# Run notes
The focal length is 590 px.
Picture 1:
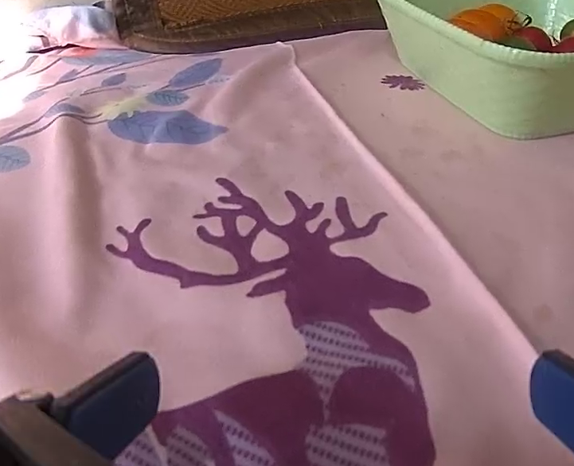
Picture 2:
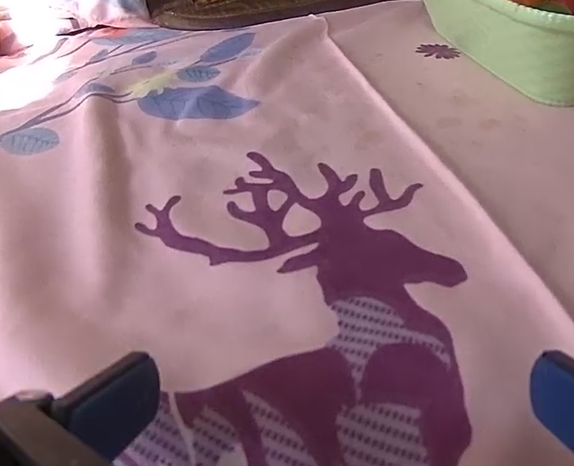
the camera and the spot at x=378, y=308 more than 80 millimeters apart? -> yes
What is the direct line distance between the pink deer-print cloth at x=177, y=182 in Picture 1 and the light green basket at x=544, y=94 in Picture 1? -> I'd say 177 millimeters.
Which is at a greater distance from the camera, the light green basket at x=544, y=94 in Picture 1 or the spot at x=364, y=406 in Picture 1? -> The light green basket at x=544, y=94 in Picture 1 is farther.
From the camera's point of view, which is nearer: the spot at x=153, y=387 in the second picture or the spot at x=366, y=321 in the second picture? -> The spot at x=153, y=387 in the second picture is nearer.
